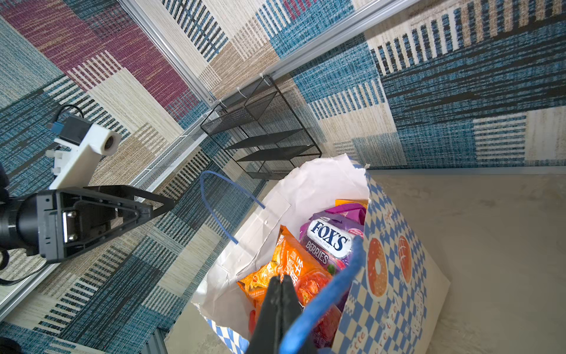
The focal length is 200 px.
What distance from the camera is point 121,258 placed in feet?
2.189

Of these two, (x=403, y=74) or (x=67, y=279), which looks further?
(x=67, y=279)

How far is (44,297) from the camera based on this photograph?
0.558 m

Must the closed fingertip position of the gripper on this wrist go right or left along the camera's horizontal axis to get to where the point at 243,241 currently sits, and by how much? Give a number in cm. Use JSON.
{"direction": "left", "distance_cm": 6.2}

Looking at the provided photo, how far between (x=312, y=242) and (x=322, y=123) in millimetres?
419

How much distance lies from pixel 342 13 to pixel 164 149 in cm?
69.6

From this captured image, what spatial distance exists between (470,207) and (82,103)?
1040 millimetres

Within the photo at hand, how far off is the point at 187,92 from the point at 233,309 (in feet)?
2.538

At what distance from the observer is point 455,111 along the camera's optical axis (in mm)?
414

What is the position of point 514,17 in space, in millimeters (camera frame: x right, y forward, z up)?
(342, 290, 215)

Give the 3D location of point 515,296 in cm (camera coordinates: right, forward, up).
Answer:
(34.8, 29.3, -16.8)

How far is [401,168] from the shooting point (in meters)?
0.582

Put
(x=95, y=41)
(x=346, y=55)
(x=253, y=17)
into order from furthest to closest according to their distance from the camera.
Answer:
(x=95, y=41) > (x=253, y=17) > (x=346, y=55)

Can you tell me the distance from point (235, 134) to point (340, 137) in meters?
0.485

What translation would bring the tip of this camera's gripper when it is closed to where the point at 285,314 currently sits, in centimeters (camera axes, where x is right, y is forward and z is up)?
(0.3, -2.5, 0.5)

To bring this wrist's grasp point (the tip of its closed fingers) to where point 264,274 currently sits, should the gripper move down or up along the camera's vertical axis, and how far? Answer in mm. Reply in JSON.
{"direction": "down", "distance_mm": 85}

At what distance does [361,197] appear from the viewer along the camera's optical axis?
1.059 feet

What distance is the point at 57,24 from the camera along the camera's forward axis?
0.569 meters

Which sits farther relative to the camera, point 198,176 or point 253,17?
point 198,176

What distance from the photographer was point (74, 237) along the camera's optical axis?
7.92 inches

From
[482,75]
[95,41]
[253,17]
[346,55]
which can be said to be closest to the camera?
[482,75]

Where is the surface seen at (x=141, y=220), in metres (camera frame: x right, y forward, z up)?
(-0.162, 0.233, -0.050)

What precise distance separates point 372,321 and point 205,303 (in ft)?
0.747

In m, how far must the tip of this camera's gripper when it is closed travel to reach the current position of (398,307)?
0.193

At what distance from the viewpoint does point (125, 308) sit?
675 mm

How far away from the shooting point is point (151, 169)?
2.279 feet

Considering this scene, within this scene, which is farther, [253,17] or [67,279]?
[67,279]
